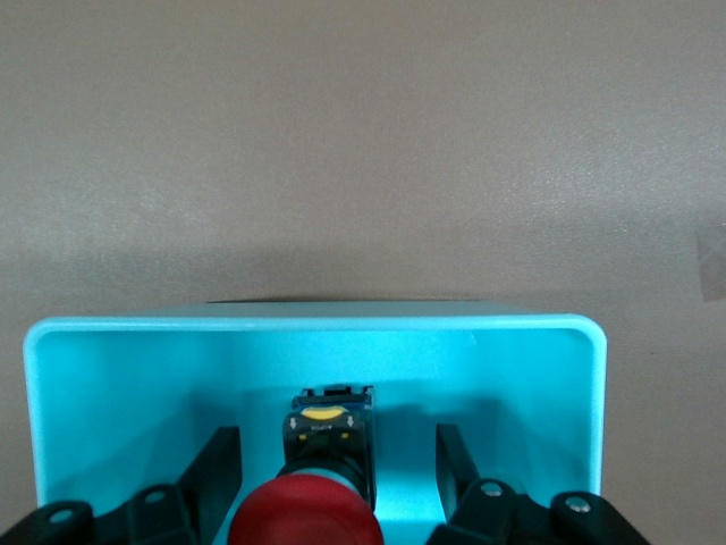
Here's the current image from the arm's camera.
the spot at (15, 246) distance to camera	7 in.
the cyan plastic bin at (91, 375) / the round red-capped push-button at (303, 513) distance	3 in.
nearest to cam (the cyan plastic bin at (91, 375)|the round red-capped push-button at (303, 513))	The round red-capped push-button.
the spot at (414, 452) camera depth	7 in.
